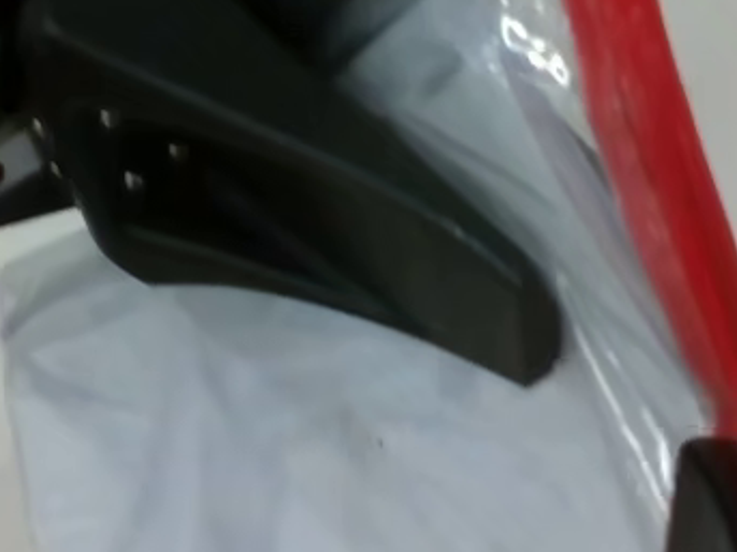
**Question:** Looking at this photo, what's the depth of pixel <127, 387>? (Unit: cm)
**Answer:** 42.1 cm

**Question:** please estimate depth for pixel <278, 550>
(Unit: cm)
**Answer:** 36.0 cm

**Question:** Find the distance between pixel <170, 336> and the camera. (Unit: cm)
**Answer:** 42.5 cm

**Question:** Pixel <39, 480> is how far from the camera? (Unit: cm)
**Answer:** 41.8 cm

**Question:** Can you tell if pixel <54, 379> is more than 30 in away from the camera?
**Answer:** no

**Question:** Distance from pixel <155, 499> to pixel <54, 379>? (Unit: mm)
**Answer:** 74 mm

